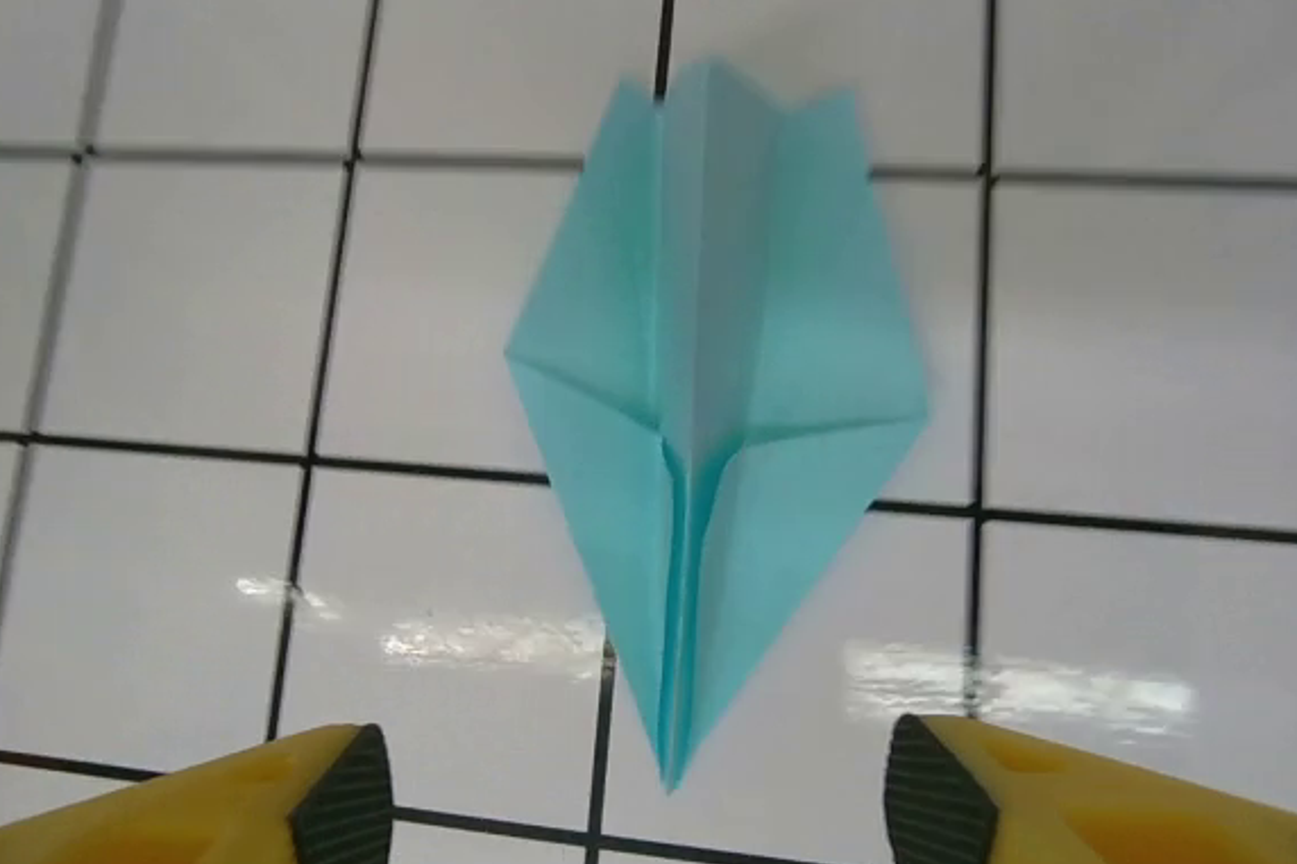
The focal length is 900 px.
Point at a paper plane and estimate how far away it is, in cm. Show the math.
Position in the image: (710, 404)
Opposite edges: (546, 463), (924, 358)
Size in pixels = sqrt((924 - 546)**2 + (463 - 358)**2) = 392 px
Actual size ~ 11.4 cm
Distance = focal length * actual size / size in pixels = 900 * 11.4 / 392 = 26.2 cm
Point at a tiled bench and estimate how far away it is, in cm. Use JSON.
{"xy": [1164, 334], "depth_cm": 25.1}
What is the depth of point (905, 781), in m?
0.087
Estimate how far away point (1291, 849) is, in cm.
6.2
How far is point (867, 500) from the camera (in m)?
0.254
